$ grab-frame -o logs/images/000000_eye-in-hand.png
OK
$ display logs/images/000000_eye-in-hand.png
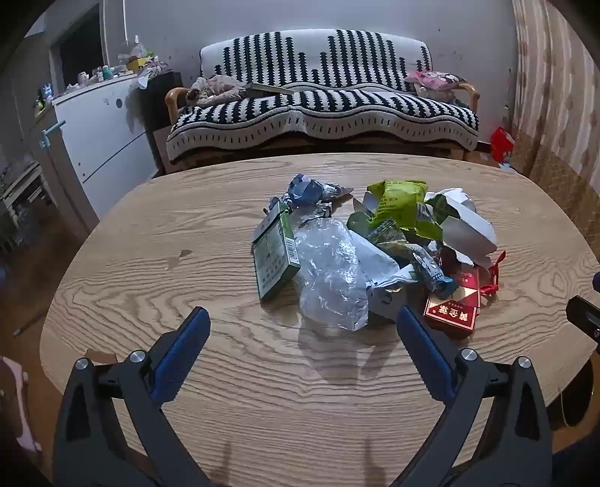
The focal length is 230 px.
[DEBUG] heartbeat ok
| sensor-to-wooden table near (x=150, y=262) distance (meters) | 0.279 |
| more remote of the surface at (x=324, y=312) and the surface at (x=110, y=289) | surface at (x=110, y=289) |
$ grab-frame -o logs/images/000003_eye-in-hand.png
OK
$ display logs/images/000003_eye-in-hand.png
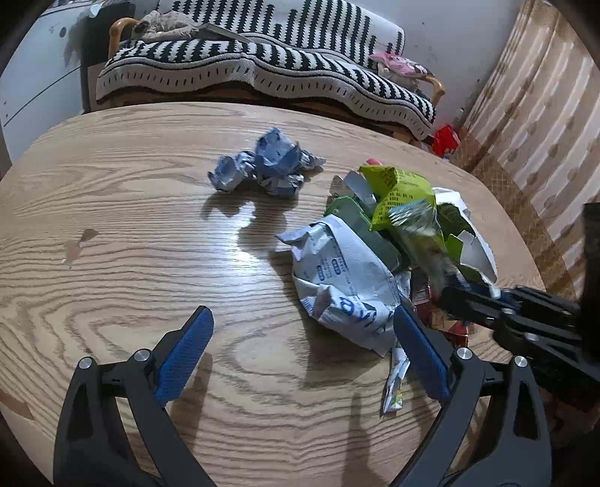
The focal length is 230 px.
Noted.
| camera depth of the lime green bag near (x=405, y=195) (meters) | 0.161 |
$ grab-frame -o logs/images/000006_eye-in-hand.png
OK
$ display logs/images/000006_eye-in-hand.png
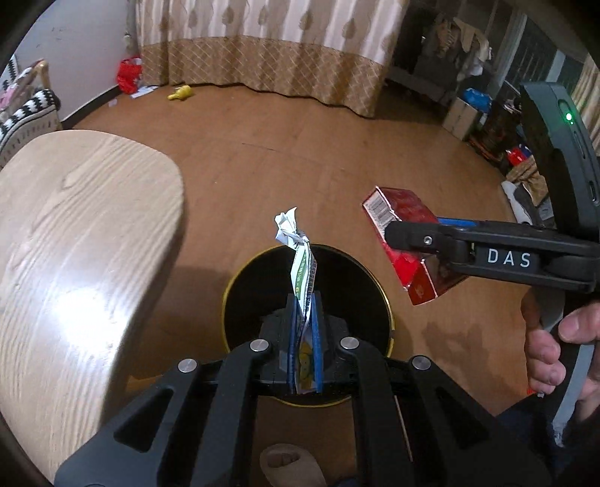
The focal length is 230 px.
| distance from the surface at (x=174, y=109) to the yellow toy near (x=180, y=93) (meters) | 0.196 |
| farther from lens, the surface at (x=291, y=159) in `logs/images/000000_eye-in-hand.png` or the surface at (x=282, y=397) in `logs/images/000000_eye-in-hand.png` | surface at (x=291, y=159) in `logs/images/000000_eye-in-hand.png` |
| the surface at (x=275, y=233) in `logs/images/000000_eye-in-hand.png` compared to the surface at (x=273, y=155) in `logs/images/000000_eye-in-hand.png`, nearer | surface at (x=275, y=233) in `logs/images/000000_eye-in-hand.png` |
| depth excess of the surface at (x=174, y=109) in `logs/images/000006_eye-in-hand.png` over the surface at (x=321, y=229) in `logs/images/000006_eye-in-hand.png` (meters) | 0.365 |
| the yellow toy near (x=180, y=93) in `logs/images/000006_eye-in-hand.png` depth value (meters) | 1.137 |
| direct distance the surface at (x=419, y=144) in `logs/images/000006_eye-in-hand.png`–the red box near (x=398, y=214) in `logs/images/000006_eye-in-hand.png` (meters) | 1.509 |
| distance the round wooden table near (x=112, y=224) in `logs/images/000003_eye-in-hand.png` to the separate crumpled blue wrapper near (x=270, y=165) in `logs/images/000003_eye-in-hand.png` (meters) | 0.146 |
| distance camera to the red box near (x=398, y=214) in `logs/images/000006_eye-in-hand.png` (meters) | 0.150 |
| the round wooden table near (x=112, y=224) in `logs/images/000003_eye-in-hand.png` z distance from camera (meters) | 0.149 |
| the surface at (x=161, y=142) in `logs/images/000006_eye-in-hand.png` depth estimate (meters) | 0.859 |
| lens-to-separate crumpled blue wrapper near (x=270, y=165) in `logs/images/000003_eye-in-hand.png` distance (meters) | 0.157 |
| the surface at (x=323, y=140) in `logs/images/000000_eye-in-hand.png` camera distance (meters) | 0.956 |
